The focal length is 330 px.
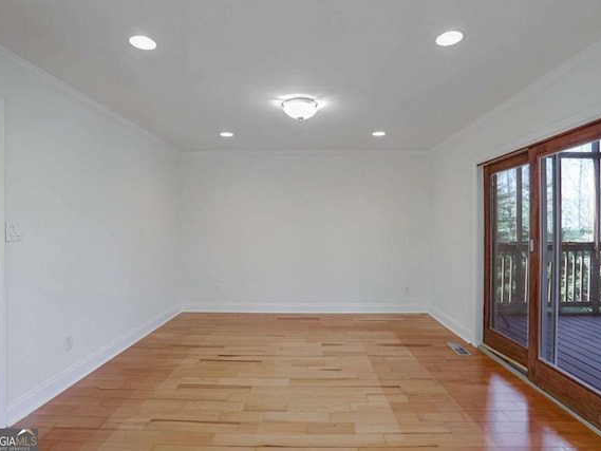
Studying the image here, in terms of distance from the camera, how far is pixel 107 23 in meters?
1.87

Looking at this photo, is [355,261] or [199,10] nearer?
[199,10]

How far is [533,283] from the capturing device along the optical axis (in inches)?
108

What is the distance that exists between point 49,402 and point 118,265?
1379 mm

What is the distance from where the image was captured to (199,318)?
15.8 feet

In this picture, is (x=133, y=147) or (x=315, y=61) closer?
(x=315, y=61)

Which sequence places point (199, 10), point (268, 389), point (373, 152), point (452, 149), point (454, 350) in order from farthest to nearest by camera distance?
point (373, 152), point (452, 149), point (454, 350), point (268, 389), point (199, 10)

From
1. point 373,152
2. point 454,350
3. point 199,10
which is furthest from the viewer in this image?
point 373,152

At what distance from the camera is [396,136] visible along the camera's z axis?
4193mm

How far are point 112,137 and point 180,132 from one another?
33.4 inches

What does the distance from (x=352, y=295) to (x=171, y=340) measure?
103 inches

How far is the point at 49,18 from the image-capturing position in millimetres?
1839

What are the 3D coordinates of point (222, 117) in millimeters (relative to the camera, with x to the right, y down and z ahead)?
(-830, -1147, 3512)

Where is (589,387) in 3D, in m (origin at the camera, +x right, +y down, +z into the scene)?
(2.01, 1.12, 2.23)

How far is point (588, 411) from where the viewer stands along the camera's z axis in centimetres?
219

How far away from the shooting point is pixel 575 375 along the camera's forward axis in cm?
238

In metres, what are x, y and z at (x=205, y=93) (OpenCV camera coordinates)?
(-0.82, -1.14, 2.86)

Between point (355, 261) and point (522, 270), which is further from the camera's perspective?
point (355, 261)

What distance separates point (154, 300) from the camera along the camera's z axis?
4389 millimetres

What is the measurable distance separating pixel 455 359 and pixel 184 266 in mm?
3956

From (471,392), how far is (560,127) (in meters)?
2.17

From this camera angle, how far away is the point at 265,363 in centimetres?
324

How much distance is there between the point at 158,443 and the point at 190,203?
3619 mm
